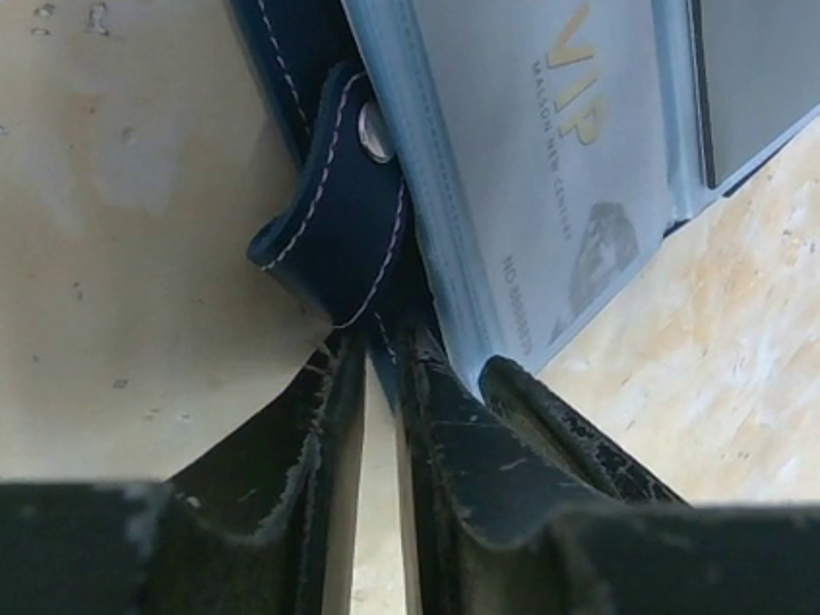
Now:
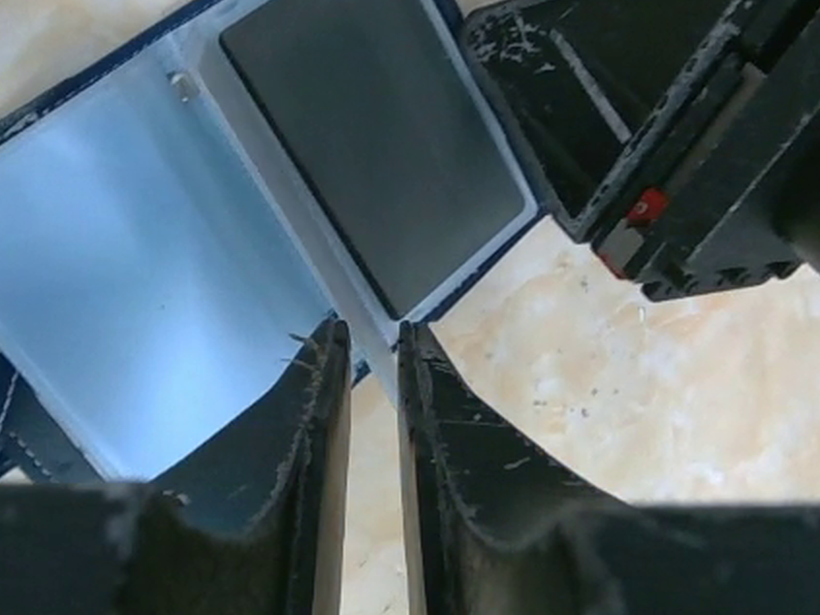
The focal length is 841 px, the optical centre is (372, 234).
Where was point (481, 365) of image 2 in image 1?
[761, 187]
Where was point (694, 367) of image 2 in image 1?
out of view
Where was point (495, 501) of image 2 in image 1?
on the gripper
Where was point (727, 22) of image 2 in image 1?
out of view
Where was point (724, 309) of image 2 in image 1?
out of view
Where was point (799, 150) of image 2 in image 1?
out of view
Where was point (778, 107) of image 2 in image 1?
out of view
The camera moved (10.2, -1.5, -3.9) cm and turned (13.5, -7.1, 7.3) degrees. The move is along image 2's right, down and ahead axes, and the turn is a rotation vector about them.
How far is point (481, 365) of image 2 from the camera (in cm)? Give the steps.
In image 1: (761, 187)
Lens distortion: small
With the camera's turn undone = (761, 187) rotated by (-13.5, 7.1, -7.3) degrees = (903, 330)
Parallax in x = 903 - 481 = 422 px
Pixels from centre = 903 - 372 = 531 px
Depth = (focal length × move right - pixels from centre × move ahead) / parallax = (841 × 10.2 - 531 × (-3.9)) / 422 = (8578.2 - (-2070.9)) / 422 = 10649.1 / 422 = 25.2 cm
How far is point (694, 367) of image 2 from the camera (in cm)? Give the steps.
In image 1: out of view, so can't triangulate
Depth ≈ 30.2 cm
